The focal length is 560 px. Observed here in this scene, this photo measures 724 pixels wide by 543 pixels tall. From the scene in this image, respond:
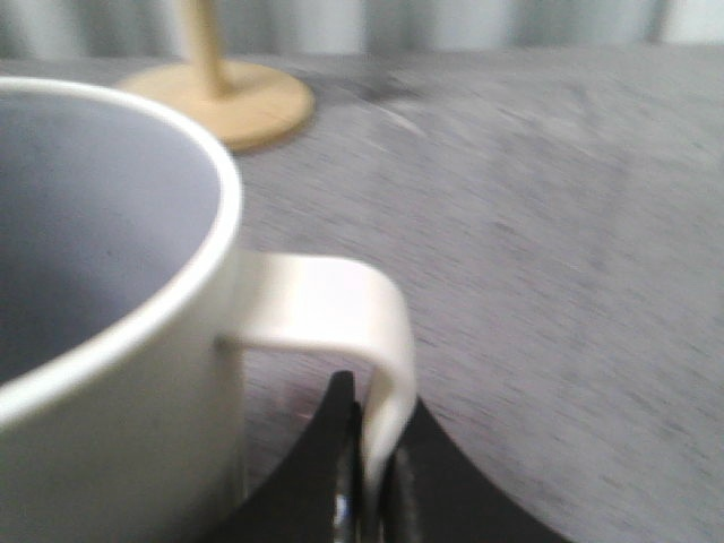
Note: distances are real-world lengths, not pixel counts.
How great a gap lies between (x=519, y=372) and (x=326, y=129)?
0.22 meters

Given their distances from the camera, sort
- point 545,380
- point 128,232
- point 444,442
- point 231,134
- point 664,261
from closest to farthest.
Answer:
point 444,442 → point 128,232 → point 545,380 → point 664,261 → point 231,134

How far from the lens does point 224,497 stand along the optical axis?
0.10 metres

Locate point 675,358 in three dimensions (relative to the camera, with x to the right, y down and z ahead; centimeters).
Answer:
(11.4, 3.6, 20.2)

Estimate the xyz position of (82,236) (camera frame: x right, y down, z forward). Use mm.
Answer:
(-55, -4, 111)

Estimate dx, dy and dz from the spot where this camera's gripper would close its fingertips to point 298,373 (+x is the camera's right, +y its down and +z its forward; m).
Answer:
(-0.024, 0.009, 0.080)

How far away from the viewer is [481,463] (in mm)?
168

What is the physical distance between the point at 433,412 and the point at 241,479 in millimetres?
83

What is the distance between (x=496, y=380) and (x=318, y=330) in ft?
0.45

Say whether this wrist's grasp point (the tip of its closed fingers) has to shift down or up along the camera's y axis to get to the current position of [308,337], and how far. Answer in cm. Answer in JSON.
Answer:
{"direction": "up", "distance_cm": 2.2}

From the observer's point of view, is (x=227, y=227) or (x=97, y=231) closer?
(x=227, y=227)

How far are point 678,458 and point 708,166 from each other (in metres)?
0.21

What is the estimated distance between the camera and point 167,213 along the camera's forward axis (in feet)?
0.33

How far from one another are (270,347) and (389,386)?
0.065 ft

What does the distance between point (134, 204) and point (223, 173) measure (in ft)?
0.11

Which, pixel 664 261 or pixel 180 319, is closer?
pixel 180 319

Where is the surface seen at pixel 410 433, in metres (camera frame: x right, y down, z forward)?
(0.008, 0.027, 0.085)

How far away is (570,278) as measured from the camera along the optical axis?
0.24 m

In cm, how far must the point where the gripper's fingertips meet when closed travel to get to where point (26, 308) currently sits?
7.6

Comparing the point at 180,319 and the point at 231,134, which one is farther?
the point at 231,134

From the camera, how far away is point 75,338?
0.12m

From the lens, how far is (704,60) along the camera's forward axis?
18.50 inches

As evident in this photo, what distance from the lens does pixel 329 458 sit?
0.08 metres

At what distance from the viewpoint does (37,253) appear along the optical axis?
0.11 m

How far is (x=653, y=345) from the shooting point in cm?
20.8

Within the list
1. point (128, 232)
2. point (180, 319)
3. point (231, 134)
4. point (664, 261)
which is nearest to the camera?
point (180, 319)

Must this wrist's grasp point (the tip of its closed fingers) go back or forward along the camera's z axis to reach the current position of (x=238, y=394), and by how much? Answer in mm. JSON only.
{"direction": "back", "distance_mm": 25}
